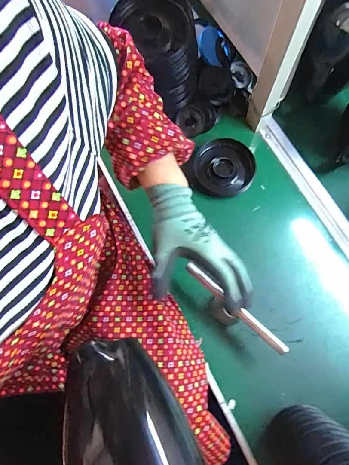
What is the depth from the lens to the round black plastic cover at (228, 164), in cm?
59.1
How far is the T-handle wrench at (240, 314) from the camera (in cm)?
49.3
